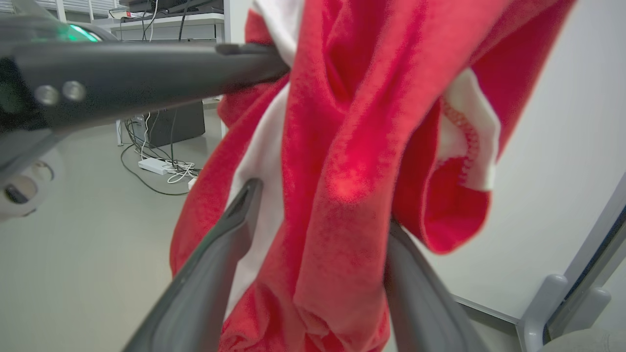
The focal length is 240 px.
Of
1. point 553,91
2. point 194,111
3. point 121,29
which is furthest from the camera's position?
point 194,111

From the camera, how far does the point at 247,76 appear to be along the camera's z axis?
8.6 cm

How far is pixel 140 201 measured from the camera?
3.680 ft

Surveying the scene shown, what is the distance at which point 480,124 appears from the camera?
0.256 feet

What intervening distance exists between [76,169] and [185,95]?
1.893 meters

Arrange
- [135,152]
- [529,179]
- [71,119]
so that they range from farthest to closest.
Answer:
[135,152] > [529,179] > [71,119]

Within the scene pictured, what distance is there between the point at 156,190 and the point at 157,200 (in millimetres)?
110

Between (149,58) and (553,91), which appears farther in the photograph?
(553,91)

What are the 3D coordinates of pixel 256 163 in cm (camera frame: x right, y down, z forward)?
(-2.1, -0.5, 9.5)

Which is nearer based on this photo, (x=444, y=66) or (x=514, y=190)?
(x=444, y=66)

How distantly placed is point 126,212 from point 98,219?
100 mm

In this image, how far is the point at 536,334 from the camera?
0.546 metres

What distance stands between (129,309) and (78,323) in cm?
11.6

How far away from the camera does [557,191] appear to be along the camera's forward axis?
46.2cm

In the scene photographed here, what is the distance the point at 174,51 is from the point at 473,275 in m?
0.761

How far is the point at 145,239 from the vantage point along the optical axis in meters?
0.881

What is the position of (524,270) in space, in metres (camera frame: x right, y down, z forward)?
(0.503, 0.224, 0.538)

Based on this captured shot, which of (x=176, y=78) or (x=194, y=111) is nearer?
(x=176, y=78)

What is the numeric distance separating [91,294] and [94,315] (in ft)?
0.292

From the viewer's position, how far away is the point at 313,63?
0.073 m

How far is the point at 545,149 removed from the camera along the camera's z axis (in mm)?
453

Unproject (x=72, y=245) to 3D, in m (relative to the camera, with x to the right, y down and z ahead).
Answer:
(-0.860, 0.254, 0.834)

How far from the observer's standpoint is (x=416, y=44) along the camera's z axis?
0.205ft
